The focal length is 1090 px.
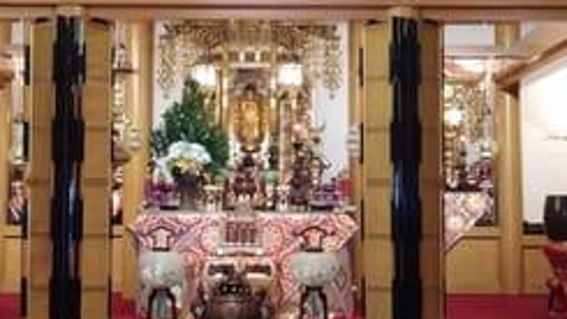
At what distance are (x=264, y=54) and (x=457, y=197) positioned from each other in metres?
2.79

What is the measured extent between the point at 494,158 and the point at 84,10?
19.0ft

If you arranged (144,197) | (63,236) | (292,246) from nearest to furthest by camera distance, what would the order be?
1. (63,236)
2. (292,246)
3. (144,197)

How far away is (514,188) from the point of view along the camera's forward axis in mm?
10691

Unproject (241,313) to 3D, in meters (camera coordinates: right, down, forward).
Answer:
(-0.22, 0.81, 5.80)

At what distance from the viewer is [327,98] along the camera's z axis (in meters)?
11.2

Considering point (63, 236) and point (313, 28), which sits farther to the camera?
point (313, 28)

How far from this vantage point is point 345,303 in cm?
825

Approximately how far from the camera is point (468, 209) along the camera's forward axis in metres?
9.25

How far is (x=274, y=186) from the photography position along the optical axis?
32.6ft

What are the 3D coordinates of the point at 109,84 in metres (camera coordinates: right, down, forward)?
(-1.02, -0.44, 6.37)

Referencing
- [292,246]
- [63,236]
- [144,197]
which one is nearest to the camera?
[63,236]

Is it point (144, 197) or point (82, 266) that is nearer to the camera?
point (82, 266)

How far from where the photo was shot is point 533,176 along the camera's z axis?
1096cm

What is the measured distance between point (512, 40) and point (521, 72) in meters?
0.75

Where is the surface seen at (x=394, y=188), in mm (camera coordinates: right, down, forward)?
(636, 164, 6237)

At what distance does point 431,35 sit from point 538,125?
5.00m

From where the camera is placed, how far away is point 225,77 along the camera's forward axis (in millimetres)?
11009

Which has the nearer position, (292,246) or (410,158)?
(410,158)

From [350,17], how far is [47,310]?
242 centimetres

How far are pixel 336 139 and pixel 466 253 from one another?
1.72 metres

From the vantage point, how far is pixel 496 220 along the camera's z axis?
10840 millimetres

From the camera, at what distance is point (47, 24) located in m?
6.23
